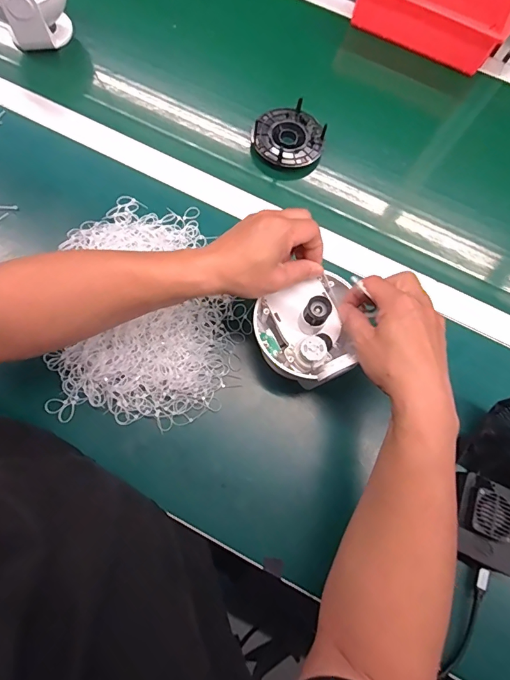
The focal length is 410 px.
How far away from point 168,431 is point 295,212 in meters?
0.27

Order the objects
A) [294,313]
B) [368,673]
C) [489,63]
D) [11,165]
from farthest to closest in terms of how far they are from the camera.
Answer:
[489,63], [11,165], [294,313], [368,673]

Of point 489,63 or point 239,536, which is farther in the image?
point 489,63

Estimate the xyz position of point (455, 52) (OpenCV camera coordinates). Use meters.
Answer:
(0.307, -0.442, 0.603)

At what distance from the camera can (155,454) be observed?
0.44 metres

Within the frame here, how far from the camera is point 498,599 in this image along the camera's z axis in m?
0.43

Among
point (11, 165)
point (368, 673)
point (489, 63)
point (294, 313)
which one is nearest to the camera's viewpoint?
point (368, 673)

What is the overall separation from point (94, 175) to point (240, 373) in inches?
12.78

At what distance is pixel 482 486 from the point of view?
416mm

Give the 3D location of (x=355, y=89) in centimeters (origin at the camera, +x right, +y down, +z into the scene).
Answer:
(18.1, -45.6, 71.3)

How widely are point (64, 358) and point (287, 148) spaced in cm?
39.5

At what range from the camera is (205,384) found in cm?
45.8

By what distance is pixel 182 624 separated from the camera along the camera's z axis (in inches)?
11.41

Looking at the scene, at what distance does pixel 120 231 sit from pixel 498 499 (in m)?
0.49

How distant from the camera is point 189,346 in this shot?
455 mm

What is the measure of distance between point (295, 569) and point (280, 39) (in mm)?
782

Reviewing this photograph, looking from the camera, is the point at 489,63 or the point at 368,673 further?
the point at 489,63

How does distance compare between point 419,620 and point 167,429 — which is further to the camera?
point 167,429

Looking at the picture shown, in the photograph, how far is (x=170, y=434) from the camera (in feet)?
1.46

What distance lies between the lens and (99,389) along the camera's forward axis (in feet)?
1.46

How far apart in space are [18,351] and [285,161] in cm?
39.8

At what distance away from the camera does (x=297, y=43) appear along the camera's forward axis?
0.67m

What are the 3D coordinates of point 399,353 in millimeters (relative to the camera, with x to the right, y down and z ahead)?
(118, 10, 338)
